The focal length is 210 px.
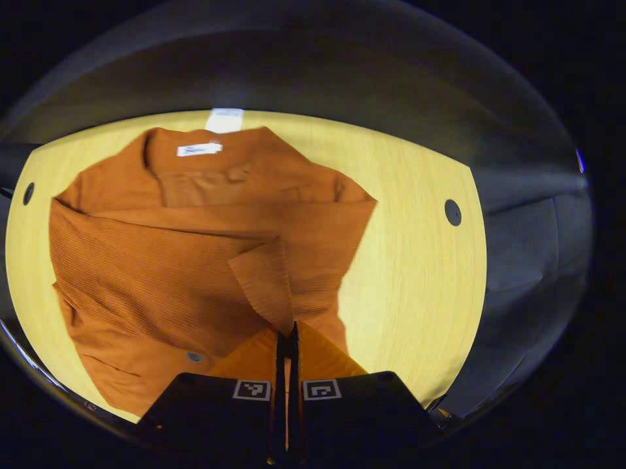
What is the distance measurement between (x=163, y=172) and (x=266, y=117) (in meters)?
0.15

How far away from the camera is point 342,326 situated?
19.3cm

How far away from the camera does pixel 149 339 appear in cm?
13.3

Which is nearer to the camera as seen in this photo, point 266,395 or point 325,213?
point 266,395

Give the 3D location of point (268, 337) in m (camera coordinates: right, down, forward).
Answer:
(-0.026, 0.072, 0.112)

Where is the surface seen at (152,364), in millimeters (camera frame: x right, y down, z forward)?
(-163, 156, 125)

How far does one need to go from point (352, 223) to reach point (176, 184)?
193 millimetres

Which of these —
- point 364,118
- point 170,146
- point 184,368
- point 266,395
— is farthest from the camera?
point 364,118

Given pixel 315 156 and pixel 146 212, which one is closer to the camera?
pixel 146 212

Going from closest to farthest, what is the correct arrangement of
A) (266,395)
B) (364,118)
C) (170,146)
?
1. (266,395)
2. (170,146)
3. (364,118)

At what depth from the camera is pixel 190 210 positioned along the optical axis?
0.17m

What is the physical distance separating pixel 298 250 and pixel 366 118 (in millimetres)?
220

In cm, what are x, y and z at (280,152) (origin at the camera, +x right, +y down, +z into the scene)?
(-3.3, -10.3, 21.0)

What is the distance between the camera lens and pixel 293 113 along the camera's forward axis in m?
0.23

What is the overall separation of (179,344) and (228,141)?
251 millimetres

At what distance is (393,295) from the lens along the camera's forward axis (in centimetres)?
22.9

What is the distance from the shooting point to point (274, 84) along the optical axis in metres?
0.17

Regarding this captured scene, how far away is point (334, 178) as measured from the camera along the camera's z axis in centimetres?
22.1

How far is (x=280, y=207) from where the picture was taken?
0.651 feet

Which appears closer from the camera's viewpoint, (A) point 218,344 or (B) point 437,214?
(A) point 218,344

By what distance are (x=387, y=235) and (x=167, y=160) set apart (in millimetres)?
277

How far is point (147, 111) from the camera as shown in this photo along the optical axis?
0.541 feet

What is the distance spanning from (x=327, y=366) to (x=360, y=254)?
0.520ft
